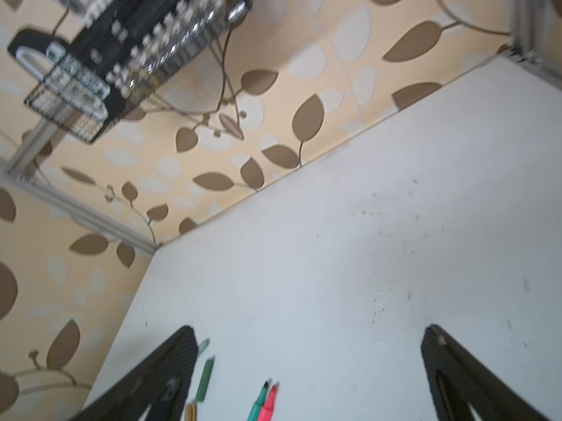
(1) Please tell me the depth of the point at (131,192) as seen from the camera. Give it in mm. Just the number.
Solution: 750
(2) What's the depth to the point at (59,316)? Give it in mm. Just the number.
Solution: 723
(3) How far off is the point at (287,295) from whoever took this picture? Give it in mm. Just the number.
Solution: 421
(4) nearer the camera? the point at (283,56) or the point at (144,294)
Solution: point at (283,56)
